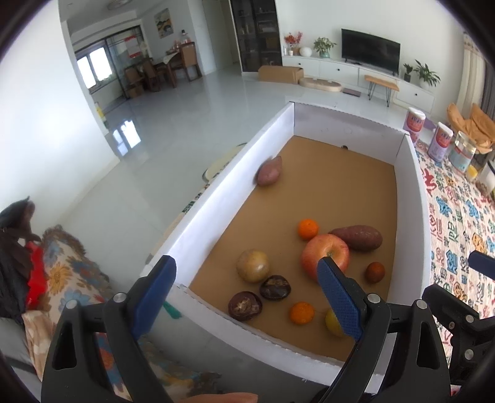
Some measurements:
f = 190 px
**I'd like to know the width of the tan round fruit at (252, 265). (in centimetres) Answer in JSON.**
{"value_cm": 4.3}

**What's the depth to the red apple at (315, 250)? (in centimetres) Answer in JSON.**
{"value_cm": 22.6}

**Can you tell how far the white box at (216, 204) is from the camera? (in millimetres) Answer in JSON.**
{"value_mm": 265}

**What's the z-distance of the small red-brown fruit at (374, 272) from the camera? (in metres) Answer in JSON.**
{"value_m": 0.214}

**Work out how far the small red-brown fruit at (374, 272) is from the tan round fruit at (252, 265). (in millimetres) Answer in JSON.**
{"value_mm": 177}

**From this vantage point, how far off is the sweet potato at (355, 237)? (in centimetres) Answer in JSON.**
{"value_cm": 24.4}

